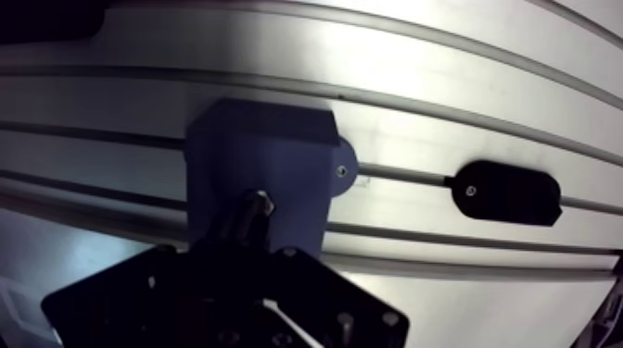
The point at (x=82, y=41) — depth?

About 20.4 cm.

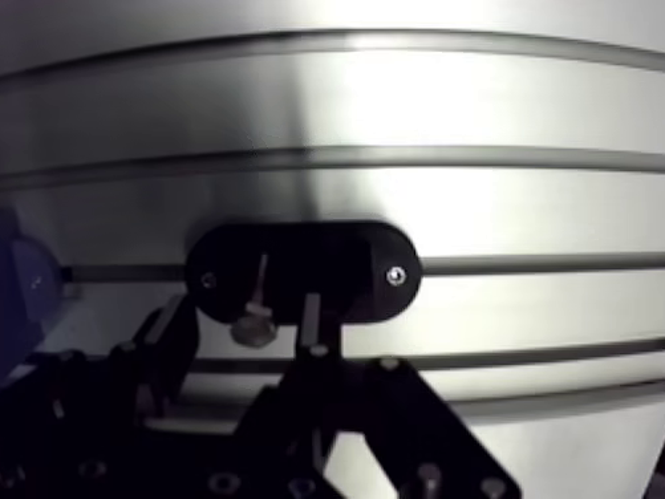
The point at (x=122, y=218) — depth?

About 22.2 cm.

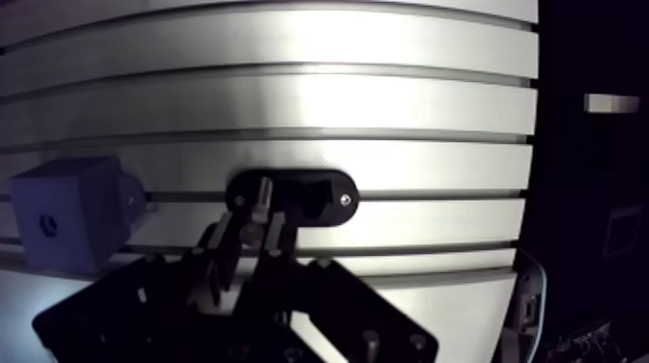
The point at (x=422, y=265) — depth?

About 31.8 cm.

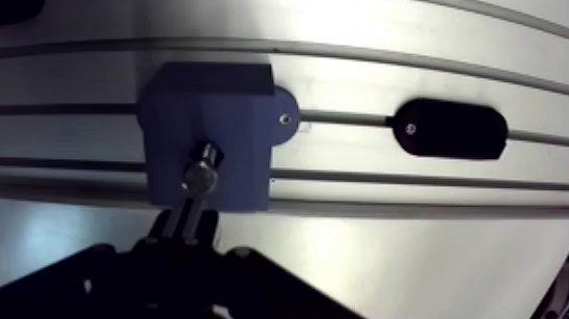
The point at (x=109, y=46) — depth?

About 26.3 cm.

